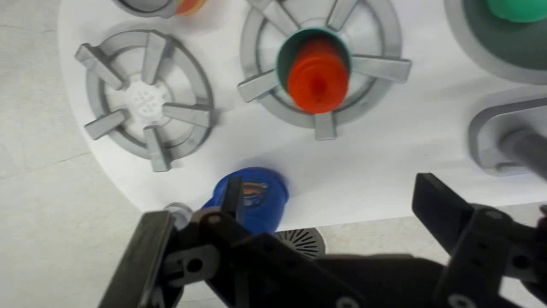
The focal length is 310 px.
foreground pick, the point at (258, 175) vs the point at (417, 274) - the point at (417, 274)
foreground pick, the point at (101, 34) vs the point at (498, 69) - the point at (498, 69)
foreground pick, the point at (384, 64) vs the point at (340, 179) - the point at (384, 64)
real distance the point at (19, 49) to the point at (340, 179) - 100.2 cm
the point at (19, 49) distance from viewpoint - 87.5 cm
